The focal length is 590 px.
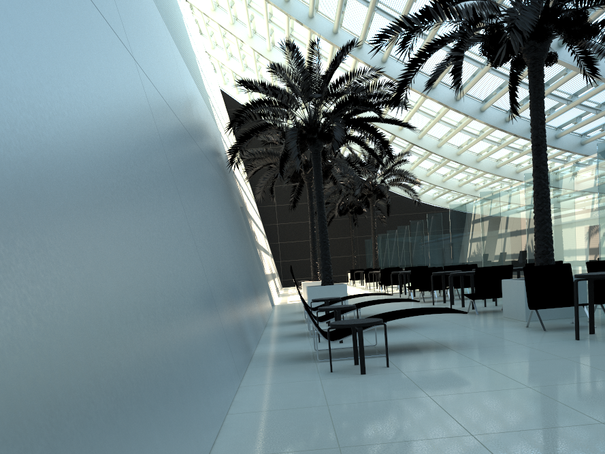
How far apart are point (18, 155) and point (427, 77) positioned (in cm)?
2080

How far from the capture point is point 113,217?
3261 mm

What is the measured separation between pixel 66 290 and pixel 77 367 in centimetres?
32

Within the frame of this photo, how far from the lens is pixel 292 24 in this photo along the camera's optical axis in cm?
2465

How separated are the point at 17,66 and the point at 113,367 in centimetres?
129

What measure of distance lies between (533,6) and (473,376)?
5.51m

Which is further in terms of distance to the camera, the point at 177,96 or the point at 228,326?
the point at 177,96

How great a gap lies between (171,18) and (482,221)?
8491 mm

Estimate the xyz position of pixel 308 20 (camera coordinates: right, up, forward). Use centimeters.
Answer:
(23, 689, 2184)

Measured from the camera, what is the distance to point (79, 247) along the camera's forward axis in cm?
255

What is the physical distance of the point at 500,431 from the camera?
3.46 metres

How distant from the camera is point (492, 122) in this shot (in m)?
21.7

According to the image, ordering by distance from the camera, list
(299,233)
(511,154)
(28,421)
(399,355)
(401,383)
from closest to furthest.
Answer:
1. (28,421)
2. (401,383)
3. (399,355)
4. (511,154)
5. (299,233)

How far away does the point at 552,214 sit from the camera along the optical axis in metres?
12.0

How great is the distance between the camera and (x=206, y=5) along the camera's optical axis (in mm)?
28030

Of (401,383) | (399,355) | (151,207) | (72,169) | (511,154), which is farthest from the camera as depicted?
(511,154)

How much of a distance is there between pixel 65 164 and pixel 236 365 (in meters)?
3.61

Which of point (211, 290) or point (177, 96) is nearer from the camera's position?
point (211, 290)

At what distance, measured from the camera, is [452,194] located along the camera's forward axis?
37013 millimetres

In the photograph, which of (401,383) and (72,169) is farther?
(401,383)

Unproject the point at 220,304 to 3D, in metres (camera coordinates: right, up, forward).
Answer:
(-0.88, -0.83, 6.34)

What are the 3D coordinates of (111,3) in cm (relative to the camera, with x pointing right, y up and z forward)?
(-171, 197, 588)

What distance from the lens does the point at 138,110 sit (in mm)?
5304
